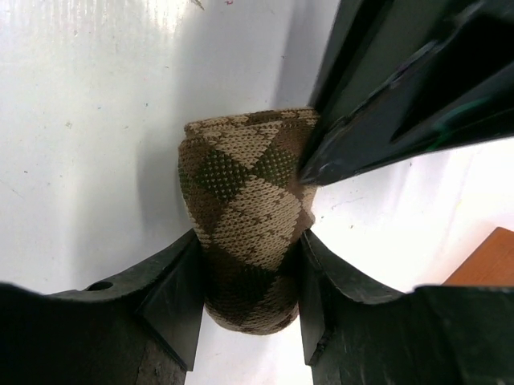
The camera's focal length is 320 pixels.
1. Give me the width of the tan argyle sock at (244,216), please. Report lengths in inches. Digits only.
1.9
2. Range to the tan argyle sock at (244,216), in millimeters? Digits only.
106
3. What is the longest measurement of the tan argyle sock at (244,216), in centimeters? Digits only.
8.2
